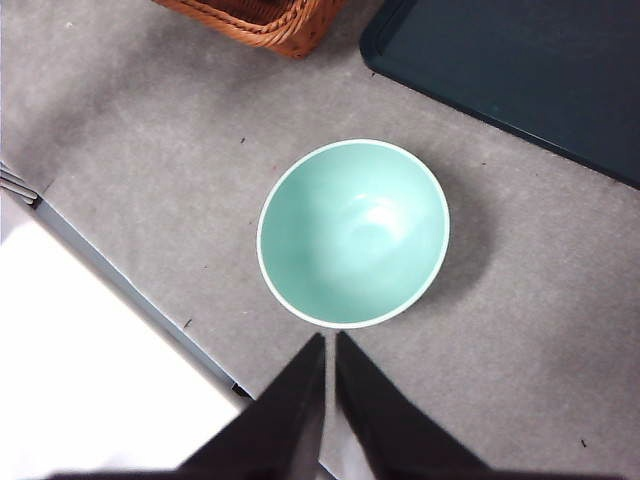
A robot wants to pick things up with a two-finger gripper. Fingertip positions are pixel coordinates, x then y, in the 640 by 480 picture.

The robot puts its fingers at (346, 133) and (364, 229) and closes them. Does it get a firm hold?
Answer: Yes

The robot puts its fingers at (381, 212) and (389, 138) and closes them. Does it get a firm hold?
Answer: Yes

